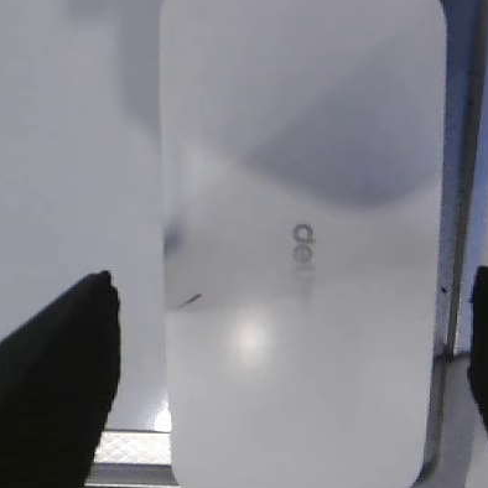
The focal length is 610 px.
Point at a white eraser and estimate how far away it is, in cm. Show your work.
Location: (304, 155)
Opposite edges: (164, 228), (439, 228)
Apparent size = 439 − 164 = 275 px
True size ≈ 6.2 cm
Distance from the camera = focal length × true size ÷ apparent size = 610 × 6.2 ÷ 275 = 13.8 cm
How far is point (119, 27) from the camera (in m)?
0.161
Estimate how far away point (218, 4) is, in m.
0.133
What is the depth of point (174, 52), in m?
0.133
